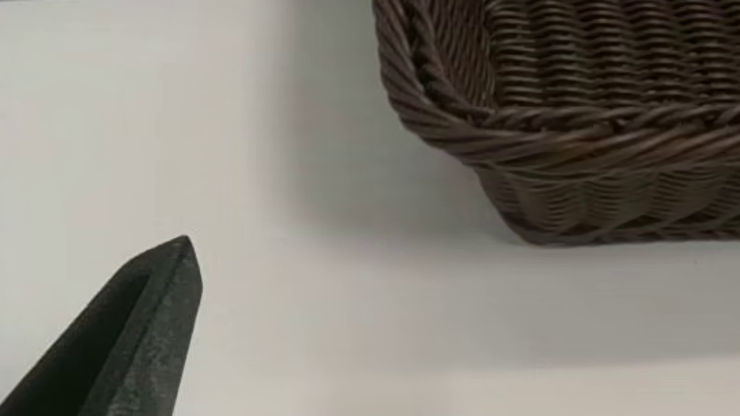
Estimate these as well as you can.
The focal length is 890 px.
Input: What depth would a depth sensor at the camera report for the surface at <643, 149> (centimetres)? Digits only.
Output: 22.3
Input: What depth would a depth sensor at the camera report for the surface at <280, 381> (centimetres)? Digits only.
Output: 30.7
Input: Please report the distance between the lens and the surface at <19, 210>. I need it in centimetres. Digits only.
Output: 37.1
Input: Please determine how far apart the surface at <136, 65> and the surface at <19, 210> are. I need it in centimetres. Digits only.
Output: 8.6
Input: So how far away from us is the surface at <261, 415> in this picture (centimetres)? Digits only.
Output: 30.0
